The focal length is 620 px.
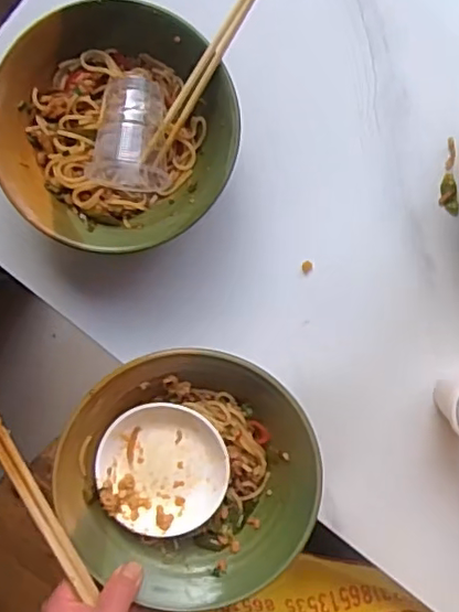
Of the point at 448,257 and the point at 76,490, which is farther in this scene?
the point at 448,257

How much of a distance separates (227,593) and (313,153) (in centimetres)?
36.3

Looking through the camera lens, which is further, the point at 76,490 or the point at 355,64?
the point at 355,64

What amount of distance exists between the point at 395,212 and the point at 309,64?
0.152 m

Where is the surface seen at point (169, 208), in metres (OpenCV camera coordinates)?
(-0.049, -0.080, 0.509)

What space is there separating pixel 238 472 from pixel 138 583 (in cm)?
10.8

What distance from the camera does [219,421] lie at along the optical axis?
0.484m

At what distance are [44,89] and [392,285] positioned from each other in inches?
13.26

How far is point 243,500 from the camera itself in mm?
501

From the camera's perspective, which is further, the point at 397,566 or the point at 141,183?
the point at 397,566

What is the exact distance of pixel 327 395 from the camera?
56.2cm

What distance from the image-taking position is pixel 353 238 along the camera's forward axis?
0.548 meters

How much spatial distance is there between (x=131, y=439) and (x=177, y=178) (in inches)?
8.39

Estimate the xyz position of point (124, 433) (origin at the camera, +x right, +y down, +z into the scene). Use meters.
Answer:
(-0.080, 0.097, 0.484)

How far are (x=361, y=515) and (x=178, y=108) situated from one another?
0.389m

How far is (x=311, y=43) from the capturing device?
0.538 metres

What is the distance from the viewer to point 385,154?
0.539 m

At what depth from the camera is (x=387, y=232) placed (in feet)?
1.793

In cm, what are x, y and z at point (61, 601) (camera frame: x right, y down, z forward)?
(-11.9, 21.0, 46.0)

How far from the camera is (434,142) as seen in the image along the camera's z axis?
21.26 inches

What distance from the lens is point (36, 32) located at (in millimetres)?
482
